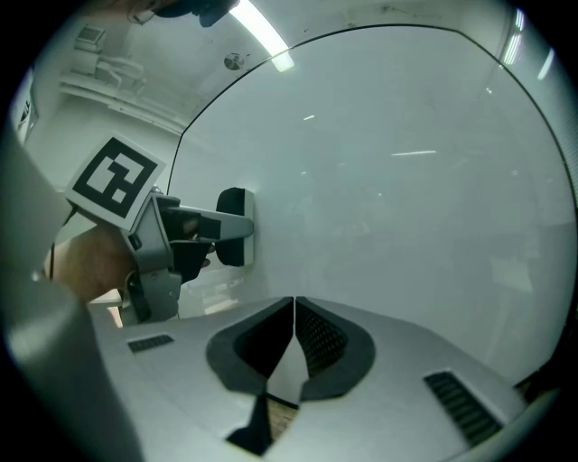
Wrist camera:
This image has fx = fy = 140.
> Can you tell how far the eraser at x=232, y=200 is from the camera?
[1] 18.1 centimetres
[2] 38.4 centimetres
1
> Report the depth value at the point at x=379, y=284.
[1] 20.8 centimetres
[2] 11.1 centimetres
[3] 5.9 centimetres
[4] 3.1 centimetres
2
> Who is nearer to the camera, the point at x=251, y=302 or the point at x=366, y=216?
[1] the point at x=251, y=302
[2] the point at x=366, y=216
2
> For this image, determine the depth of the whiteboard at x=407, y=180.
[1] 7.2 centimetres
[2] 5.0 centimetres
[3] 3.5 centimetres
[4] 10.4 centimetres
4
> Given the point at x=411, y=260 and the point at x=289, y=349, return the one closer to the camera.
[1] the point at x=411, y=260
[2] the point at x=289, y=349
1
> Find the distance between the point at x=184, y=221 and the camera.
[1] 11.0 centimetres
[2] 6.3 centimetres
1
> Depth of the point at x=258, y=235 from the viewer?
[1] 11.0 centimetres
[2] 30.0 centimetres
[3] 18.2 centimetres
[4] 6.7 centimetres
3
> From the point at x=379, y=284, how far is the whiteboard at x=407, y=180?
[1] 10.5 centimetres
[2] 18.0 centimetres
1
